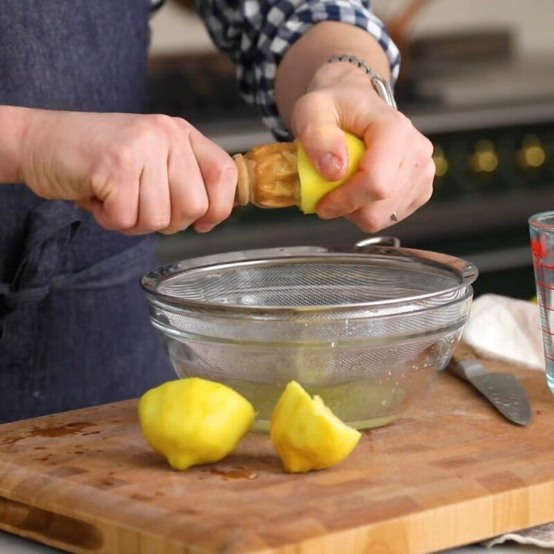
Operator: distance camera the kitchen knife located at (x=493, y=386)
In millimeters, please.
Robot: 1330
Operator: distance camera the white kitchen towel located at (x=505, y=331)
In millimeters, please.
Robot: 1452
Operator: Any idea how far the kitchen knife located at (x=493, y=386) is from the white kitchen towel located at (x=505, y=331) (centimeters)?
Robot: 13.0
